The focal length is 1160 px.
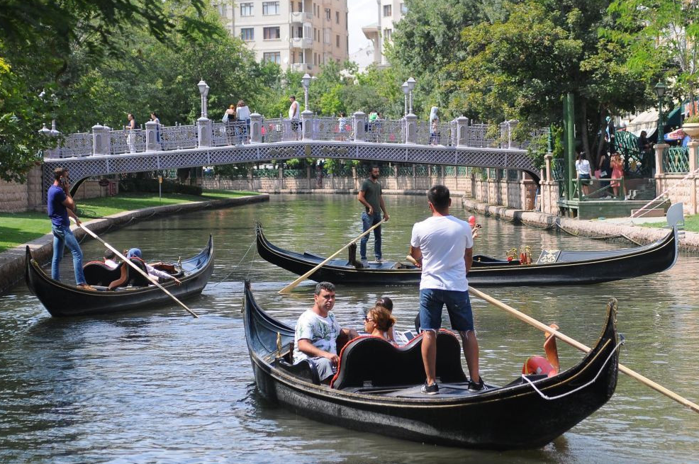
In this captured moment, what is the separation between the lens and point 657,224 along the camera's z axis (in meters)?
24.4

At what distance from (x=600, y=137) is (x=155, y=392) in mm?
24771

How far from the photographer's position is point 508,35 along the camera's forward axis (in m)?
30.2

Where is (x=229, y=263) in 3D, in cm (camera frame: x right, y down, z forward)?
(-225, 60, 2182)

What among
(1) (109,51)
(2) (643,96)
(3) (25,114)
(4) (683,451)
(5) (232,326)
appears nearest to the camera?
(1) (109,51)

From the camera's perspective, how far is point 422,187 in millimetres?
67779

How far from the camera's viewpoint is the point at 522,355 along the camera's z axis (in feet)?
36.3

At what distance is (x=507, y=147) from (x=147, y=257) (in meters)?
16.0

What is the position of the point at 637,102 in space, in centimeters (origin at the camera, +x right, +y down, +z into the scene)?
(783, -353, 3132)

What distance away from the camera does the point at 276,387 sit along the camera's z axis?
8.84m

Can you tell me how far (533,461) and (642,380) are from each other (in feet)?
2.85

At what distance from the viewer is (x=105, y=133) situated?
112 feet

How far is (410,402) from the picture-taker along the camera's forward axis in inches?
295

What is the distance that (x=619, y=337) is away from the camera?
664cm

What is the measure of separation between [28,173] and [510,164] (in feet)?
47.1

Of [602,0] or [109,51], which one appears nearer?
[109,51]

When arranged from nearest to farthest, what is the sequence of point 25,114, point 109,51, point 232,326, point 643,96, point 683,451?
point 109,51 → point 683,451 → point 232,326 → point 25,114 → point 643,96

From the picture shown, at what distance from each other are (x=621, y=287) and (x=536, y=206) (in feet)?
65.3

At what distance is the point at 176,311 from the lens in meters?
14.8

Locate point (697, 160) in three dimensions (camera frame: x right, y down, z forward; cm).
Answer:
(784, -161, 2589)

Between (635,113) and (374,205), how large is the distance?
17.1 m

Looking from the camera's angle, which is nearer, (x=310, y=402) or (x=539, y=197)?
(x=310, y=402)
